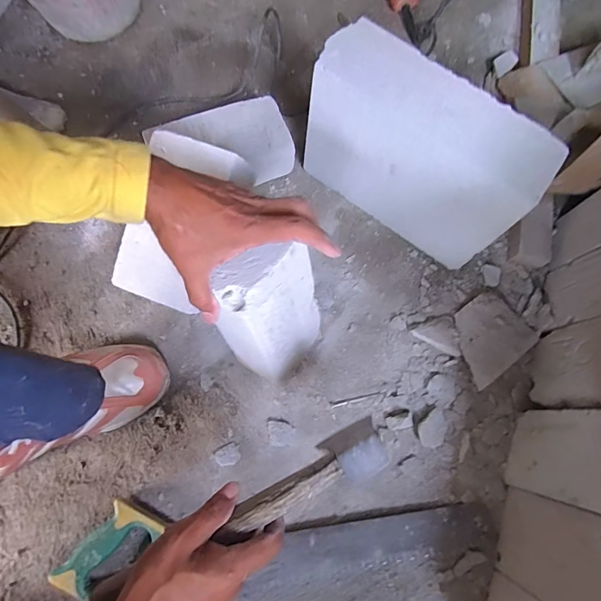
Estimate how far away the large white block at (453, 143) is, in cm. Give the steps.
Edges: (314, 63), (540, 202)
Real size ≈ 36.0 cm
Size in the image = √((540 - 314)² + (202 - 63)²) = 265 px
Focal length ≈ 400 px
Distance = focal length · real size / size in the image = 400 · 36.0 / 265 = 54.3 cm
